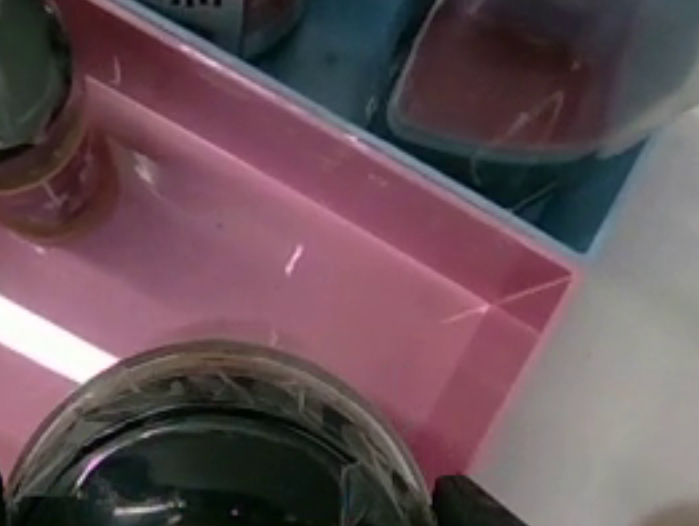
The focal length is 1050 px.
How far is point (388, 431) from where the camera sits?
0.135 m

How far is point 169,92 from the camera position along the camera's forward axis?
293 millimetres

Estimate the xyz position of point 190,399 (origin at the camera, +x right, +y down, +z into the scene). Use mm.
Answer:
(-19, 16, 122)

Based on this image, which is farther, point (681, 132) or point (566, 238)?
point (681, 132)

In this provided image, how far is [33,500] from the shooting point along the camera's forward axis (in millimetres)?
120

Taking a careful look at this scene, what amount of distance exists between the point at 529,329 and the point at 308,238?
82mm

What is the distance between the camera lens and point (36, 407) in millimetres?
302

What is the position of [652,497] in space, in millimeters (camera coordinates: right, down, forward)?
(93, 73, 327)

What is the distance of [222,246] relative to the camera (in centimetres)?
31.5

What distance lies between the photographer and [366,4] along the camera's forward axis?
33.2cm

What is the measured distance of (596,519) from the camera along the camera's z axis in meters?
0.324

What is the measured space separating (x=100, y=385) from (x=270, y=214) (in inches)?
7.44

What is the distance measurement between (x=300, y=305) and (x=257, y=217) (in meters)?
0.029

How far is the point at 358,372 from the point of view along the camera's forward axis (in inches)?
12.40

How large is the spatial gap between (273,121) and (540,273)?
0.077 meters

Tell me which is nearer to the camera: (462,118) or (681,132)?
(462,118)

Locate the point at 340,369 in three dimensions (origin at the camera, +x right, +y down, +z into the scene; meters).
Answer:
(-0.003, 0.032, 0.315)

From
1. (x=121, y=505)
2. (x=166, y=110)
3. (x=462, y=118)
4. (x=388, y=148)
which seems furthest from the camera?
(x=166, y=110)

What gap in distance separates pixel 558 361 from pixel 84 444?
229 millimetres

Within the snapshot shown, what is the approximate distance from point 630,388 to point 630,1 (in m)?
0.189

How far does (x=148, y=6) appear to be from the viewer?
25.4 centimetres

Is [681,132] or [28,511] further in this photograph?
[681,132]

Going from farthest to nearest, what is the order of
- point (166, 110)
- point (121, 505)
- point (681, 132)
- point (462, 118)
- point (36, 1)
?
1. point (681, 132)
2. point (166, 110)
3. point (462, 118)
4. point (36, 1)
5. point (121, 505)
